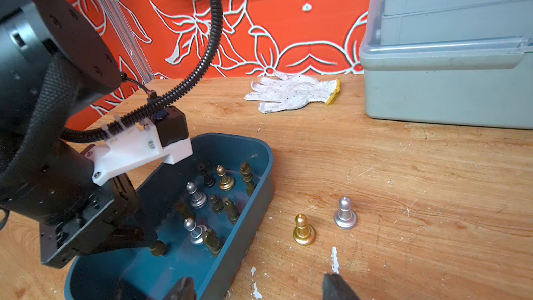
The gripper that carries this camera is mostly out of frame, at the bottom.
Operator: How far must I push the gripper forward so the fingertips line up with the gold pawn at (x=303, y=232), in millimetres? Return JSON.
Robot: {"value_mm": 136}
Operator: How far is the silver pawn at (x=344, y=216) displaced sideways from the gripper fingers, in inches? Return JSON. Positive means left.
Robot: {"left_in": -3.8}
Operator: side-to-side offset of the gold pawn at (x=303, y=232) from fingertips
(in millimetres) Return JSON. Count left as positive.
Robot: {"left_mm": -49}
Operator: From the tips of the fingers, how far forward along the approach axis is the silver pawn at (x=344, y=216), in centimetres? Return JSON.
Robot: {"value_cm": 14.7}
